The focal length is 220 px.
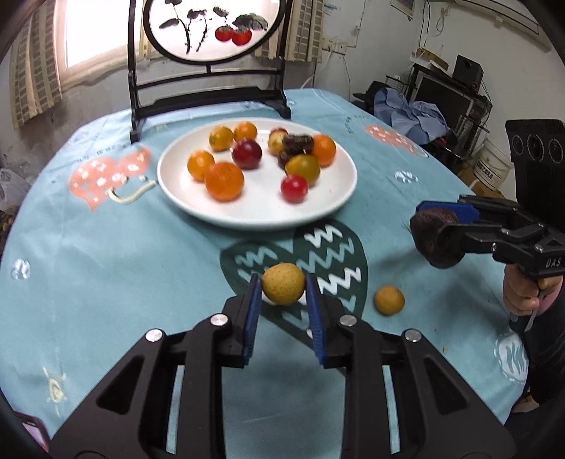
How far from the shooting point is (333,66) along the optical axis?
3.373 feet

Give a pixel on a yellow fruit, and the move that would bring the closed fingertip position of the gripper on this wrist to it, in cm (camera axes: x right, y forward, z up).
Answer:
(283, 283), offset (0.1, -1.5, 0.2)

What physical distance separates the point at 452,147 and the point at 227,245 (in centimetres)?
115.9

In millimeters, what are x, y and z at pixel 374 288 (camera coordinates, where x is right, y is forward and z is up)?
(89, 190, -62)

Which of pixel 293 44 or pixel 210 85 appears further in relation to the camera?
pixel 210 85

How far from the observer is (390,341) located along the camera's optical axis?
6.8 cm

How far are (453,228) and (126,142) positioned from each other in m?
0.498

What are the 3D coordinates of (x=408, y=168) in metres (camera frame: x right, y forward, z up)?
(0.234, 0.346, 0.103)

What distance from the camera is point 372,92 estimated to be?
1041mm

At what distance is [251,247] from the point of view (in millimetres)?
206

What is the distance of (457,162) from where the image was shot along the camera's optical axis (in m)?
0.898

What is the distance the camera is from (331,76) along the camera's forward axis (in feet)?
3.515

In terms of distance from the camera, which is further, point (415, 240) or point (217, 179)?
point (217, 179)

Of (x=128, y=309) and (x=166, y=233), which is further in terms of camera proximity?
(x=166, y=233)

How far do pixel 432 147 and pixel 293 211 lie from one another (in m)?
1.012

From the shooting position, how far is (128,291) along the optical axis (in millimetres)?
152

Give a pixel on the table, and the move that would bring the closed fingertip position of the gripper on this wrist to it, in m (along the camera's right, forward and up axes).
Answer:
(106, 254), offset (-0.181, 0.038, 0.004)

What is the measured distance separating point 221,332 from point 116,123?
0.612m

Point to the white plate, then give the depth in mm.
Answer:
[339, 198], 230 mm

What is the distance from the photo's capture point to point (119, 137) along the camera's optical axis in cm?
34.6
